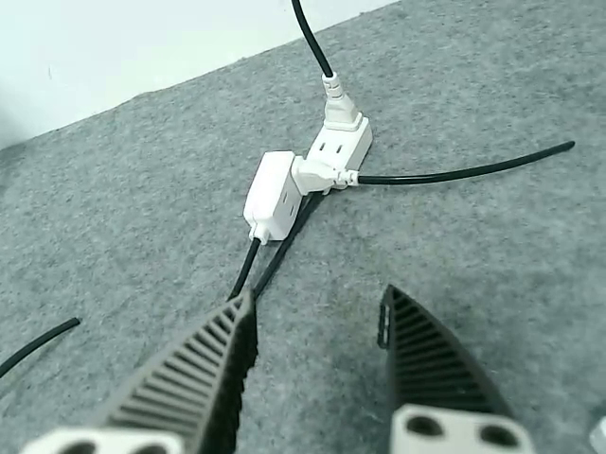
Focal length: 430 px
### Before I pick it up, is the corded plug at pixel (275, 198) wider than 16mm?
Yep.

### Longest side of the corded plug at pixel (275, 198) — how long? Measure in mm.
56

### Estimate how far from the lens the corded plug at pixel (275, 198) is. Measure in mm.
239

